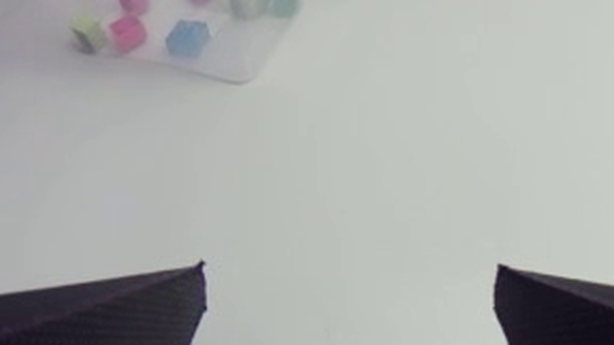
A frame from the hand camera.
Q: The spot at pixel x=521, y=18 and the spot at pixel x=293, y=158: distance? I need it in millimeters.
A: Around 294 mm.
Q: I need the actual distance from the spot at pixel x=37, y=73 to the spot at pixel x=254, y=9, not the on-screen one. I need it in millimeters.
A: ~281 mm
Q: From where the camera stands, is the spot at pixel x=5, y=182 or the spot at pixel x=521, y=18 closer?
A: The spot at pixel x=5, y=182 is in front.
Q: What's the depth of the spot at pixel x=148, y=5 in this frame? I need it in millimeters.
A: Roughly 379 mm.
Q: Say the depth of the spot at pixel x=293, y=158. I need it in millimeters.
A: 384 mm, roughly.
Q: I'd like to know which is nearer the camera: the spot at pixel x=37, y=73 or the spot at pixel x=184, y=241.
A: The spot at pixel x=184, y=241 is nearer the lens.
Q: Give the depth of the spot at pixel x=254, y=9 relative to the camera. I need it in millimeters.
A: The depth is 388 mm.
